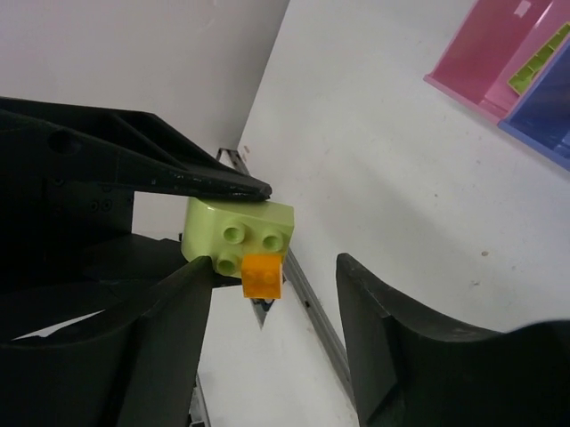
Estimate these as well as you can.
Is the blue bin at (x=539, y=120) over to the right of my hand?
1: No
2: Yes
2

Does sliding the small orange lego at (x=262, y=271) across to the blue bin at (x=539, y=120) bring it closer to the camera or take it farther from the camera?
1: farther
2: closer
1

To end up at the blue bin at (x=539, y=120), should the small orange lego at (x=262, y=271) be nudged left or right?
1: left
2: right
2

